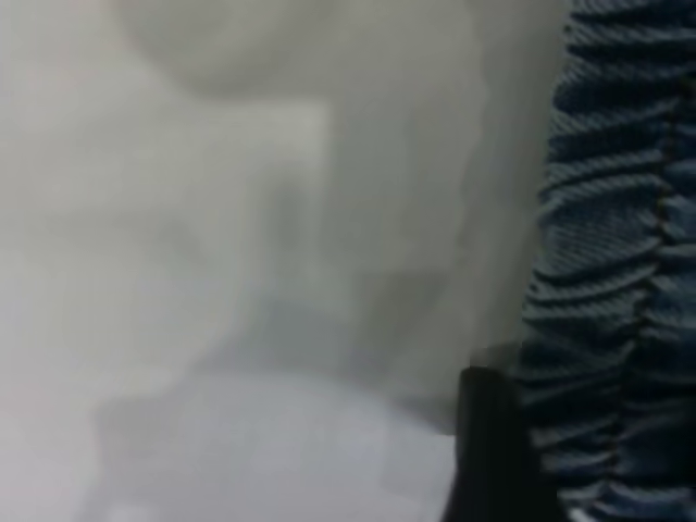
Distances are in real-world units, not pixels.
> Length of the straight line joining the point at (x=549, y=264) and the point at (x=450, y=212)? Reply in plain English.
Straight-line distance, the point at (x=549, y=264) to the point at (x=450, y=212): 1.9 cm.
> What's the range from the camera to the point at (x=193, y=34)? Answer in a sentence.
Measured from the camera, the point at (x=193, y=34) is 10.4 cm away.
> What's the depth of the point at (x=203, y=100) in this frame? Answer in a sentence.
The distance from the camera to the point at (x=203, y=100) is 10.7 cm.
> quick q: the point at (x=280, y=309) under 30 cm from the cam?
Yes
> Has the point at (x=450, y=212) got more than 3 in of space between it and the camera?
Yes
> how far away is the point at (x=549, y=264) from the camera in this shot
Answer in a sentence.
Measured from the camera, the point at (x=549, y=264) is 11.1 cm away.
